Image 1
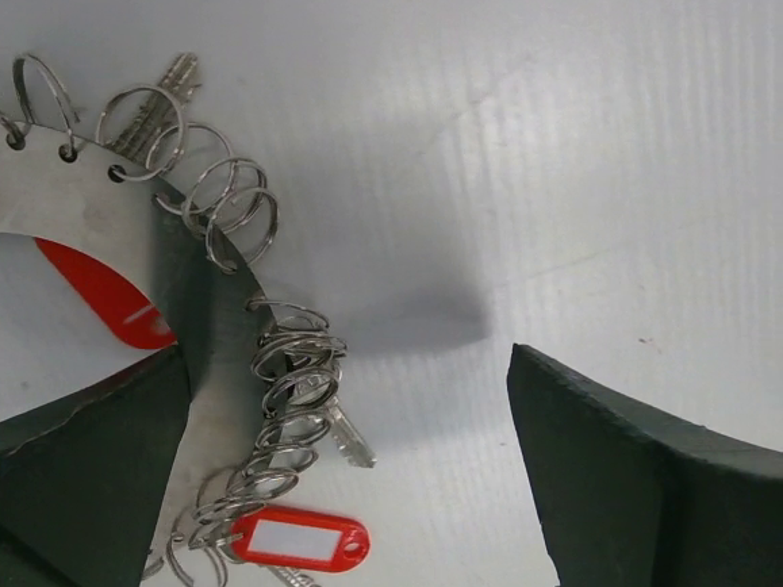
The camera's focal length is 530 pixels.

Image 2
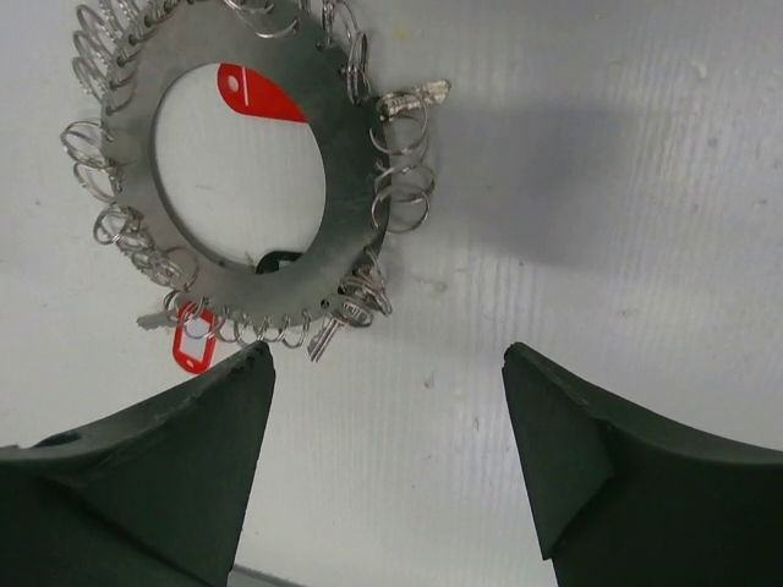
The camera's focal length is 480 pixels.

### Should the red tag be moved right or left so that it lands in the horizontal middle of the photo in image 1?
right

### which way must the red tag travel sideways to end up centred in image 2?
right

